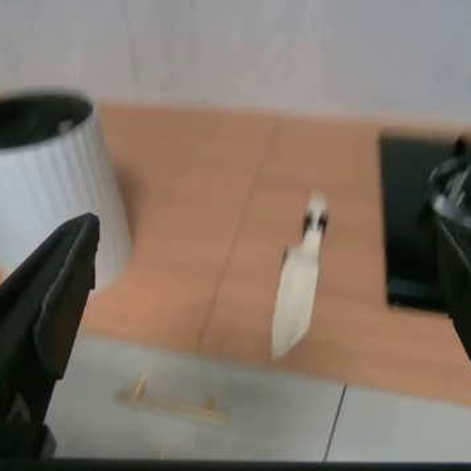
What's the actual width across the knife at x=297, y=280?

The real width of the knife at x=297, y=280 is roughly 4.1 cm.

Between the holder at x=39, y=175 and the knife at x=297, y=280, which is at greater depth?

Comparing the holder at x=39, y=175 with the knife at x=297, y=280, the object at greater depth is the knife.

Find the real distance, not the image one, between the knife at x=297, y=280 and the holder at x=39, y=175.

The real-world distance between the knife at x=297, y=280 and the holder at x=39, y=175 is approximately 29.4 cm.

